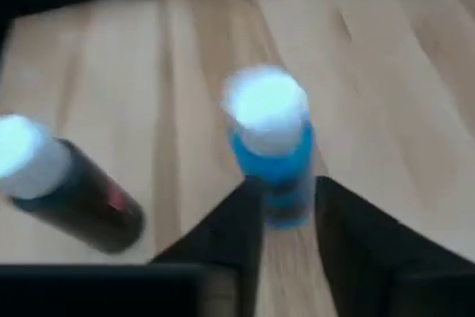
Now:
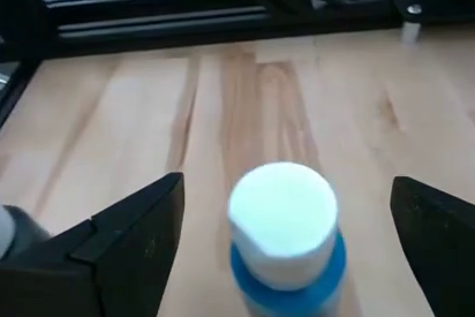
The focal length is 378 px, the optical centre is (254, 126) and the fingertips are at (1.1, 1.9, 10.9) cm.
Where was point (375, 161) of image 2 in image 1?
[333, 69]
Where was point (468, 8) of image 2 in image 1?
out of view
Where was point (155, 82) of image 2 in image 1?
[129, 26]
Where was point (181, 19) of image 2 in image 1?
out of view
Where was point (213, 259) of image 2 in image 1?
[215, 165]
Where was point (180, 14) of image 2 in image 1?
out of view
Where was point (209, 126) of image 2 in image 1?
[189, 58]
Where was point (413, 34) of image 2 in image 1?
out of view
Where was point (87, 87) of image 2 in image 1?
[64, 40]
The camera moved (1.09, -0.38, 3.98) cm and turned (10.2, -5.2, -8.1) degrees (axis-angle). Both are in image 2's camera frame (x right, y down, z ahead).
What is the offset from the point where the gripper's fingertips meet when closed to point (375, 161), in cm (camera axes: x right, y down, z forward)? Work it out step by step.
Same point in image 1: (333, 69)
Lens distortion: small
Corrected for the turn = (333, 69) rotated by (-10.2, 5.2, 8.1) degrees = (371, 150)
Shift in y = 150 − 161 = -11 px
Pixels from centre = 150 − 126 = 24 px
Depth = (focal length × move down − pixels from centre × move ahead) ÷ shift = (378 × (-0.38) − 24 × 3.98) ÷ (-11) = (-143.64 − 95.52) ÷ (-11) = -239.16 ÷ (-11) = 21.7 cm
Right of the camera = (x − centre x) × depth ÷ focal length = (375 − 254) × 21.7 ÷ 378 = 6.9 cm
Down from the camera = (y − centre y) × depth ÷ focal length = (161 − 126) × 21.7 ÷ 378 = 2.0 cm
Offset = (right, down, depth) − fingertips = (6.9, 2.0, 21.7) − (1.1, 1.9, 10.9) = (5.8, 0.1, 10.8) cm
Would closing now pinch that exact spot? no
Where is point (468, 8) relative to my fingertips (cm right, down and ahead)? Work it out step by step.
Same point in image 1: out of view, so can't triangulate
Estimated depth ≈ 27.4 cm
Right of the camera ≈ 15.7 cm
Down from the camera ≈ -8.6 cm
Offset = (right, down, depth) − fingertips = (15.7, -8.6, 27.4) − (1.1, 1.9, 10.9) = (14.6, -10.5, 16.5) cm
Would closing now pinch that exact spot? no
